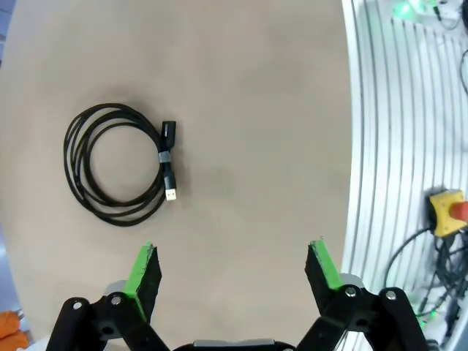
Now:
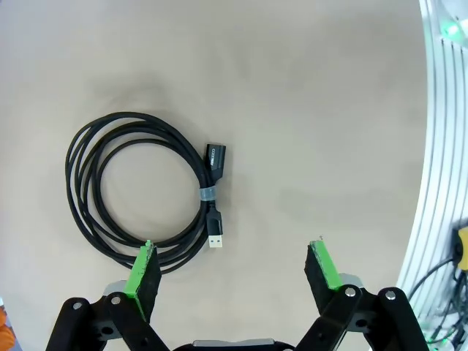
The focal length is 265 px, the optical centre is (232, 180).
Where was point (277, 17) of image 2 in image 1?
[210, 21]
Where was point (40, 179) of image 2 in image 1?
[46, 162]
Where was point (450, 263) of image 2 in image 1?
[428, 232]
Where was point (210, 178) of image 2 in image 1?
[164, 147]
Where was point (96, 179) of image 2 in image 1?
[86, 157]
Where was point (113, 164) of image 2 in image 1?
[98, 143]
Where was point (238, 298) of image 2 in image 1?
[197, 247]
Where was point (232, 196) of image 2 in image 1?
[183, 159]
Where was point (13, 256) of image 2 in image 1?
[23, 231]
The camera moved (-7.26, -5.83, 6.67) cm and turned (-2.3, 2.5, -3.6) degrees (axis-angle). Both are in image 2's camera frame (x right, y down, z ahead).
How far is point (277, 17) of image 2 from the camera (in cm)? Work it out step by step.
Match in image 1: (210, 21)
Lens distortion: too large to triangulate
Depth ≈ 22.4 cm
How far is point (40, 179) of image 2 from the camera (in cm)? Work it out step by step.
Match in image 1: (46, 162)
Lens distortion: too large to triangulate
Depth ≈ 26.0 cm
